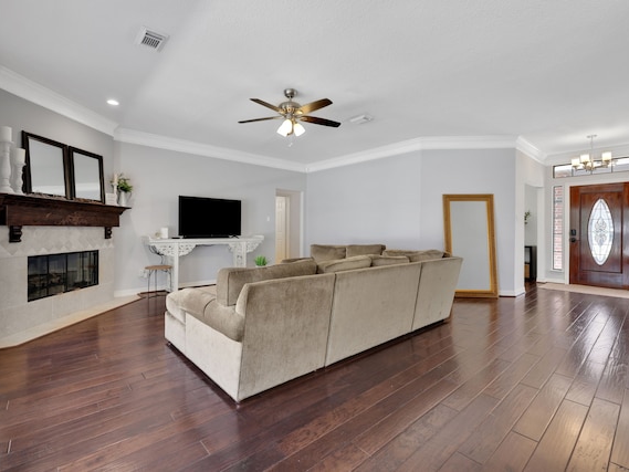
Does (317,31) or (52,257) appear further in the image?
(52,257)

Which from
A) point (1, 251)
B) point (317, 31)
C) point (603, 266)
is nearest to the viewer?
point (317, 31)

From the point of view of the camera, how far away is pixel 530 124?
4.80 meters

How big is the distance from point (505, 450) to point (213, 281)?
206 inches

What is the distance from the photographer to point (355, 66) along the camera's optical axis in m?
3.02

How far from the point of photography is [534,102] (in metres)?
3.97

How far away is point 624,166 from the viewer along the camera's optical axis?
6.01 meters

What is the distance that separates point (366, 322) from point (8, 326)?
3.61 m

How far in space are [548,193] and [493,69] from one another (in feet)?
16.1

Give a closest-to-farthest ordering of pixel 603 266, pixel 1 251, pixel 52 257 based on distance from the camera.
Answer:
1. pixel 1 251
2. pixel 52 257
3. pixel 603 266

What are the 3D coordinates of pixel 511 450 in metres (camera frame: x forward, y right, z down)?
(1.65, 1.00, 1.10)

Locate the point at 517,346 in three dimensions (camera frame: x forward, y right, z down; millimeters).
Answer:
(3119, 1966, 1073)

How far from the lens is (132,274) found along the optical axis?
488cm

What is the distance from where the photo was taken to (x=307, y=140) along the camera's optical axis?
557cm

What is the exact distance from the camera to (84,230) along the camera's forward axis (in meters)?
3.99

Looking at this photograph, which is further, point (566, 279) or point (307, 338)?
point (566, 279)

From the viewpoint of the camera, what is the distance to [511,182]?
5.48 meters

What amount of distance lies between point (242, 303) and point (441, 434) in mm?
1342

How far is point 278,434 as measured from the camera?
1709 mm

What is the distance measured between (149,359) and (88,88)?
3055mm

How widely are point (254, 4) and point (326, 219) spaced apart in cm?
522

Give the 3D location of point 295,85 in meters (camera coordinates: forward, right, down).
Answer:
(3.34, -0.21, -1.62)

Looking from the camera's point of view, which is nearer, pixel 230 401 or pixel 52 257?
pixel 230 401
